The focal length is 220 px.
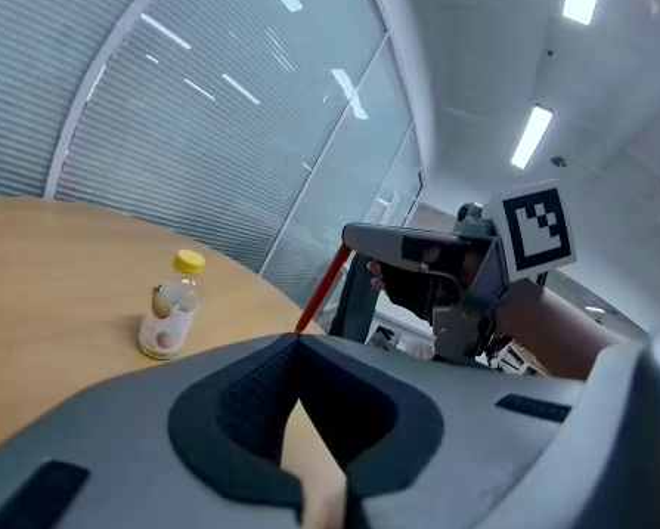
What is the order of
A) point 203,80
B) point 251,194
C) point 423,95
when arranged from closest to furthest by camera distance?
point 203,80, point 251,194, point 423,95

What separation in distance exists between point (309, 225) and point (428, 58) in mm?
2145

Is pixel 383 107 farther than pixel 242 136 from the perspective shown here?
Yes

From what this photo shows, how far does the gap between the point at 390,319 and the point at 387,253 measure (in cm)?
114.2

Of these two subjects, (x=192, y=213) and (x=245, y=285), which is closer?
(x=245, y=285)

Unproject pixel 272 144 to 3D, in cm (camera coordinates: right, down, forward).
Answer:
(-26.7, -57.0, 93.3)

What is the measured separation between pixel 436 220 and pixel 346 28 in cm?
388.1

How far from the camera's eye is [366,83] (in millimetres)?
1192

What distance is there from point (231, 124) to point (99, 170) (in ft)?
1.692

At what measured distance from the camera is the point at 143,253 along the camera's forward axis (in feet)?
1.573

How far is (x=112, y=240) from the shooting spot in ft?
1.401

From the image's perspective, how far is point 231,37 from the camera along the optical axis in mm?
495

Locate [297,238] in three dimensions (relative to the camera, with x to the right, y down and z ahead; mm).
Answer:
(-223, -177, 1520)

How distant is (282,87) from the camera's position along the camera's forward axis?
78.9 centimetres

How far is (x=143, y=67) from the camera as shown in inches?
14.35

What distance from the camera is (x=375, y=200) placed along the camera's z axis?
229.4 cm

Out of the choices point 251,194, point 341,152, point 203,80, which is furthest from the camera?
point 341,152

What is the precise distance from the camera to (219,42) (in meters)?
0.477

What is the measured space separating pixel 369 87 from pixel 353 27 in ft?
1.429

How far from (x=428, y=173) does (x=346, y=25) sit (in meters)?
3.162

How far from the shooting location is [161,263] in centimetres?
49.7

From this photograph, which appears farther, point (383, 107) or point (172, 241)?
point (383, 107)

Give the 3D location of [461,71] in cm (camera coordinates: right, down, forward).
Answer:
(177.0, -232.6, 201.6)
